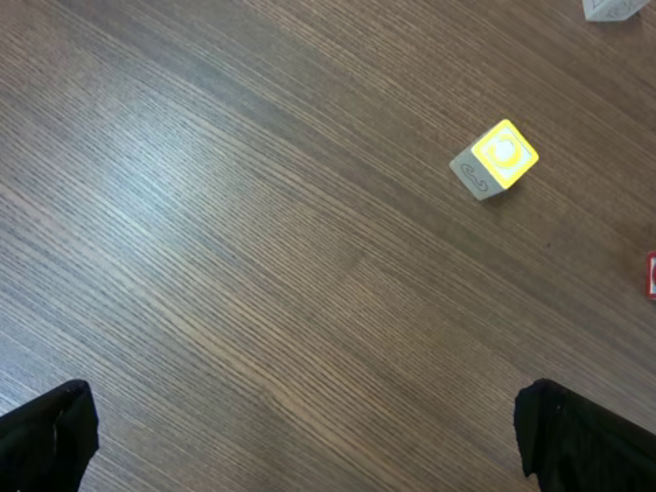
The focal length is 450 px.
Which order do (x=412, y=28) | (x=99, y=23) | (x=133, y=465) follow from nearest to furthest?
(x=133, y=465) → (x=99, y=23) → (x=412, y=28)

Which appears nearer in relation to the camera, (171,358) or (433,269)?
(171,358)

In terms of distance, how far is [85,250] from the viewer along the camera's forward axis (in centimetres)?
23.9

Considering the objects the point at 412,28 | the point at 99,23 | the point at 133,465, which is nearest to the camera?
the point at 133,465

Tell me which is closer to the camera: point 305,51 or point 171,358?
point 171,358

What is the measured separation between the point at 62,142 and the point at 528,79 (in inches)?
11.37

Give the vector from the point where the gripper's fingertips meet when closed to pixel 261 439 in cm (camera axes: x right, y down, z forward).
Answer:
(-3.2, 7.1, 14.5)

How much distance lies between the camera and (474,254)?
270 mm

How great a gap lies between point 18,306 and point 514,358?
28.0 cm

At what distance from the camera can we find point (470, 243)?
271 millimetres

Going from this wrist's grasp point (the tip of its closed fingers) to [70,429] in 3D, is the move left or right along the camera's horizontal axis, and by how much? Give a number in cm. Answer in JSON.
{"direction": "left", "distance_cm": 4.6}

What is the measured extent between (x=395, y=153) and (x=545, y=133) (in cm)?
10.1

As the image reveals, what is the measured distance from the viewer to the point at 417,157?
273mm

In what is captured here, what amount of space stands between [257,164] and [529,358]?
198 millimetres

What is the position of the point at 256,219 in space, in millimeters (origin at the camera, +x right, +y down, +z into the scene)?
(-41, -15, 255)

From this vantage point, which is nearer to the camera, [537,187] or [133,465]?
[133,465]

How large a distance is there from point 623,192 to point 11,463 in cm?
33.5

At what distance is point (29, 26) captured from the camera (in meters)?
0.25

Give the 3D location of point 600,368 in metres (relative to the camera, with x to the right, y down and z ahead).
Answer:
(0.165, 0.074, 0.272)

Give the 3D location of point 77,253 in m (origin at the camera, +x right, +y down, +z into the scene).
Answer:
(-0.138, 0.004, 0.239)

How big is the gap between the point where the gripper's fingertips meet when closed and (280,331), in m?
0.16

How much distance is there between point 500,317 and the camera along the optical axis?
0.27 metres

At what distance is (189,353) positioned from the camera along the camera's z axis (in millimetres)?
240

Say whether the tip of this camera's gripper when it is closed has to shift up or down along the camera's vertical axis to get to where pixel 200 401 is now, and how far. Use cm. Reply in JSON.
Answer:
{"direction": "down", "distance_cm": 5.0}

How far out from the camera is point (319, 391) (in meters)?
0.25

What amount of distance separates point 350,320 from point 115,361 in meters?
0.13

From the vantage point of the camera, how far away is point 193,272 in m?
0.25
